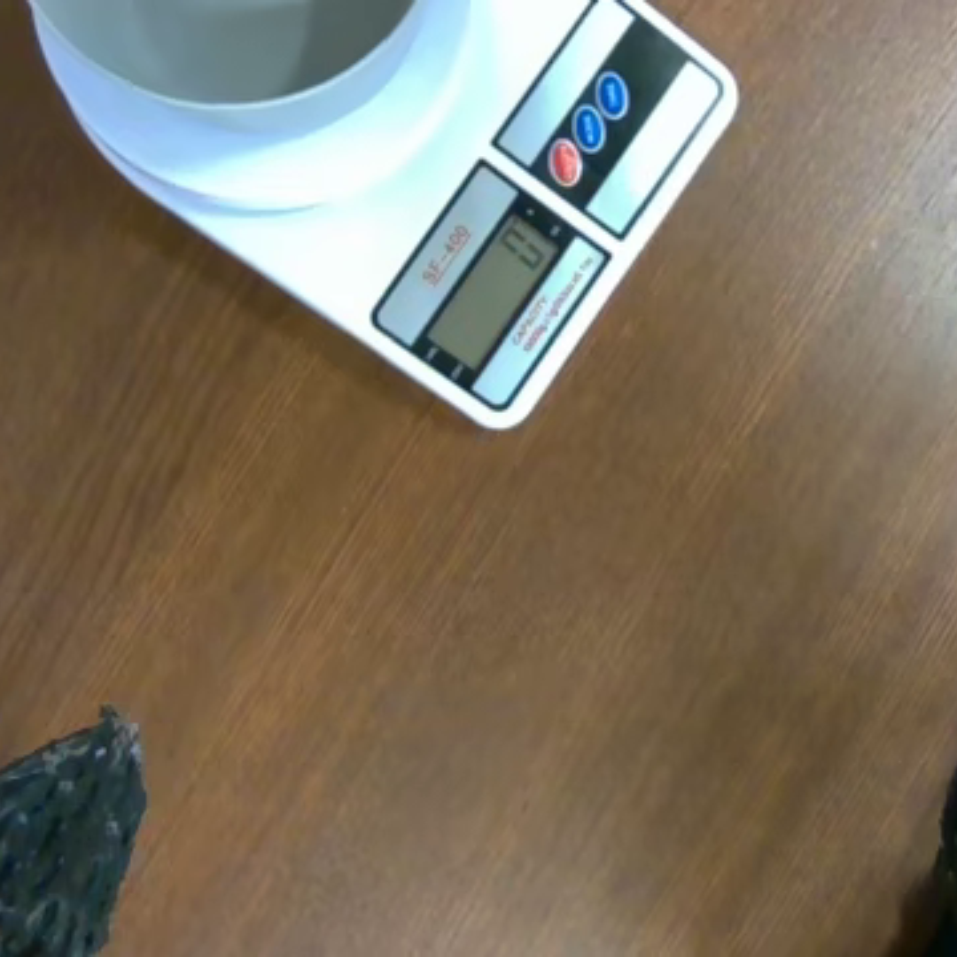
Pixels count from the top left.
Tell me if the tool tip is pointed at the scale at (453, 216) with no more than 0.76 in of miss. no
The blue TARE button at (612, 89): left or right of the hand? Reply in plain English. That's right.
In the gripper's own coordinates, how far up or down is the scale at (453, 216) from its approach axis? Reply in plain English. The up/down offset of the scale at (453, 216) from the tool axis, in gripper coordinates, is 0.9 in up.
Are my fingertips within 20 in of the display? yes
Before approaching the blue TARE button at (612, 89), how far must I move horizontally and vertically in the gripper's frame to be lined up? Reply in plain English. Go 0.8 in to the right and 2.5 in up.
